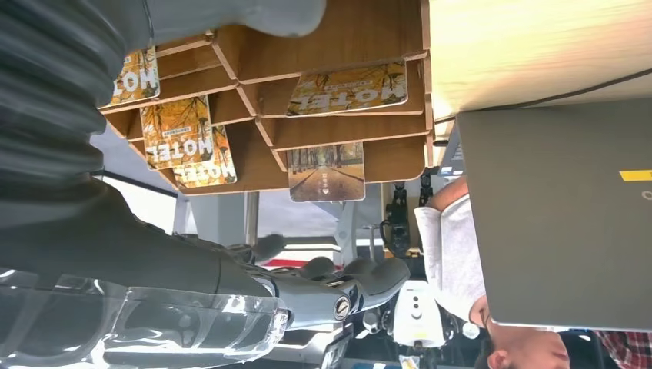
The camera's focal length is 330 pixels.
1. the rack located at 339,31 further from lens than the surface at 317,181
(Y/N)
N.
